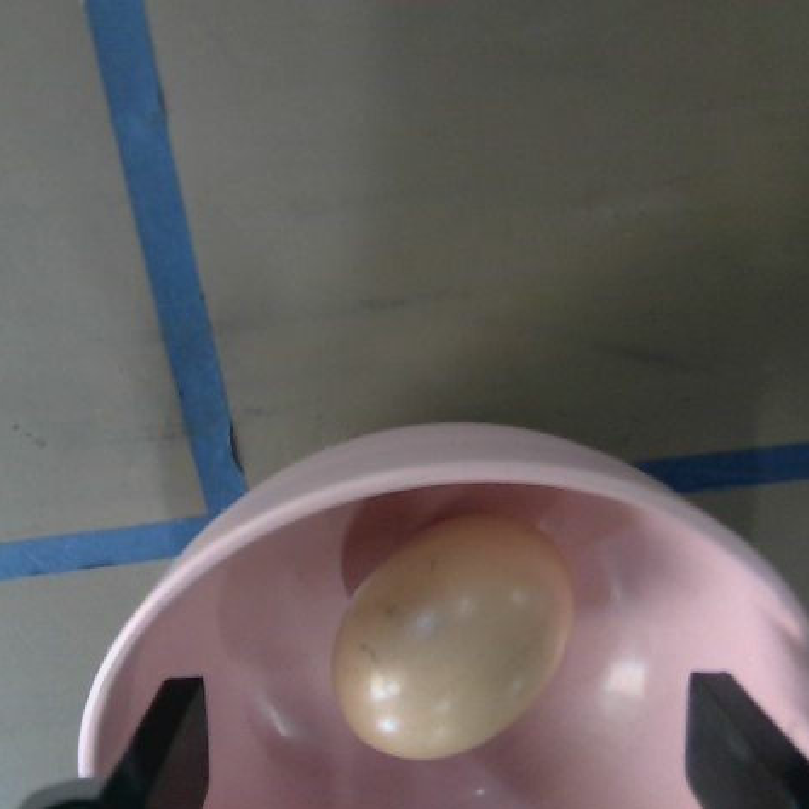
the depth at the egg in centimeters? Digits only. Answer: 16.5
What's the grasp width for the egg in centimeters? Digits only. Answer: 6.2
